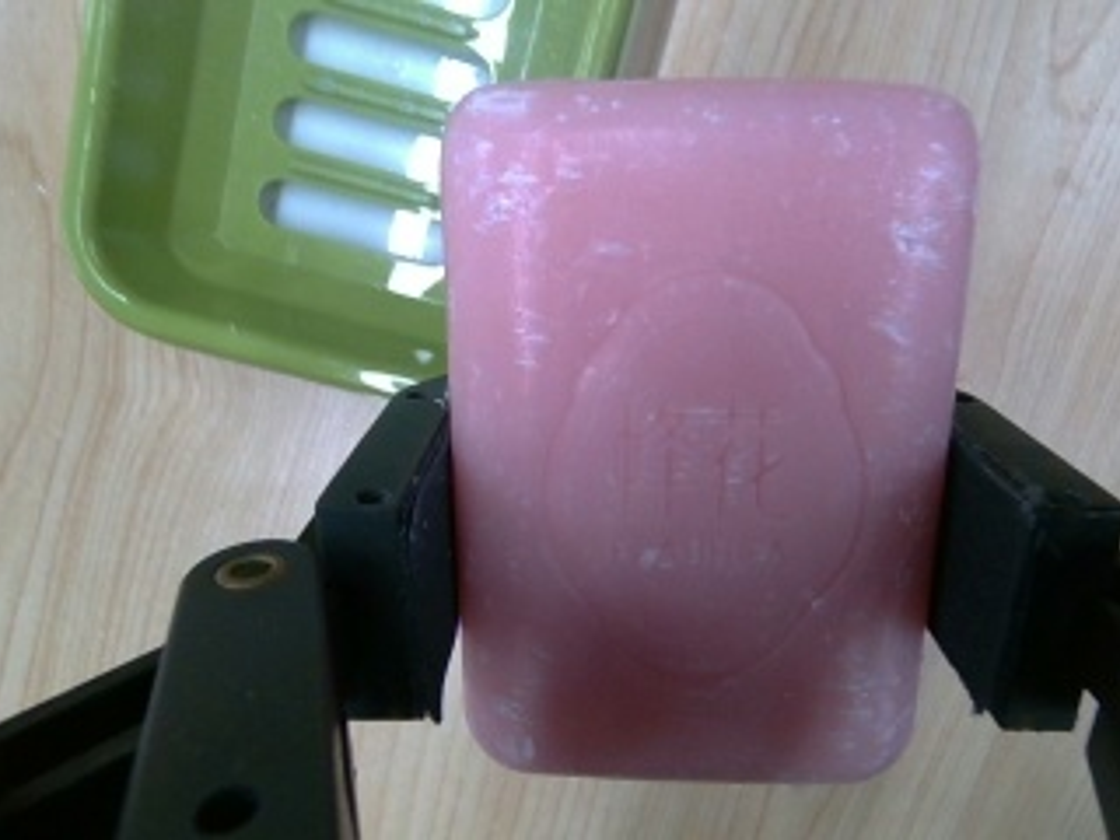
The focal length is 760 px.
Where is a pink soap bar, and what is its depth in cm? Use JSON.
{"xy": [708, 236], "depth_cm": 6.4}
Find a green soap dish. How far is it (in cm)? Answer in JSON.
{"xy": [253, 215], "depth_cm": 16.4}
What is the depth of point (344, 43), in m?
0.159
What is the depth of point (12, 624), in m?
0.197
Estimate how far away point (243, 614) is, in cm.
6.0
